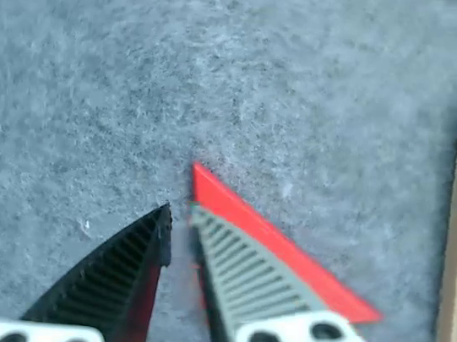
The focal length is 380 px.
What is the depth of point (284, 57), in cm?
15.1
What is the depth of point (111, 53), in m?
0.154
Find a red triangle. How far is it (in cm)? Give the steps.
Position in the image: (212, 193)
Edges: (193, 178), (366, 322)
Apparent span = sqrt((366 - 193)^2 + (322 - 178)^2) = 225 px
Real span ≈ 9.1 cm
Depth = focal length * real span / apparent span = 380 * 9.1 / 225 = 15.4 cm
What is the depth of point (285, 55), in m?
0.151
